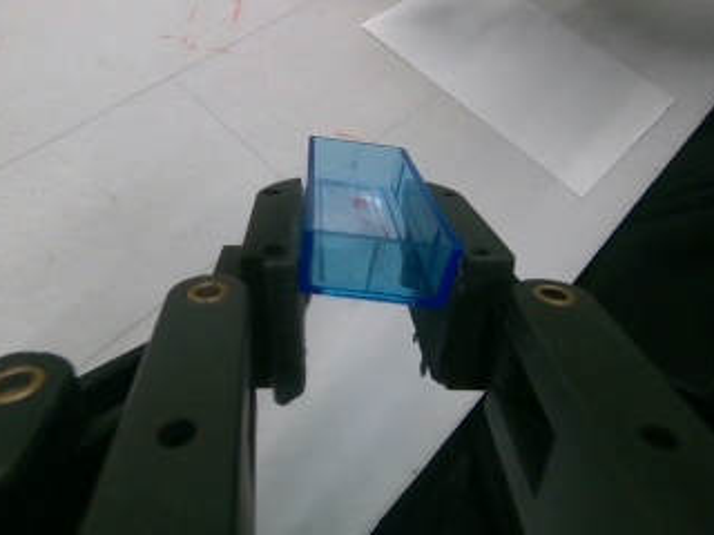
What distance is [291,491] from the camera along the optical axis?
0.155 m

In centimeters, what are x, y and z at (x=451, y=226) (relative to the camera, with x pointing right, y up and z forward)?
(1.9, 0.8, 9.9)

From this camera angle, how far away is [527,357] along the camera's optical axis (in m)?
0.077

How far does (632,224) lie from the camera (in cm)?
24.4

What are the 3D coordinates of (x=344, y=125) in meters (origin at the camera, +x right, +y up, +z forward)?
(-0.006, 0.068, 0.231)

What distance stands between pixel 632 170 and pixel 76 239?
0.260m

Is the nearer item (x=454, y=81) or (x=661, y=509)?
(x=661, y=509)

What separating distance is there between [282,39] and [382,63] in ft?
0.178

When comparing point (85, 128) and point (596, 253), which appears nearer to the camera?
point (85, 128)

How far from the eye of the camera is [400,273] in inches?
3.64

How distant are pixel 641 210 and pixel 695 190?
3.6cm

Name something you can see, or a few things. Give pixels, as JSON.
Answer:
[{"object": "clear blue plastic stamp cap", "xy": [373, 228]}]

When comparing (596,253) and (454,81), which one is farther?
(454,81)

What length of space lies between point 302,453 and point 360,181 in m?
0.092

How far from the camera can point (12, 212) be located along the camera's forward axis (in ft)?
0.582

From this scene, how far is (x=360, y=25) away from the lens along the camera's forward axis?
266 mm

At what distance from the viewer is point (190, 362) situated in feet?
0.207

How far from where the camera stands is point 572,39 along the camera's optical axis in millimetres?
293
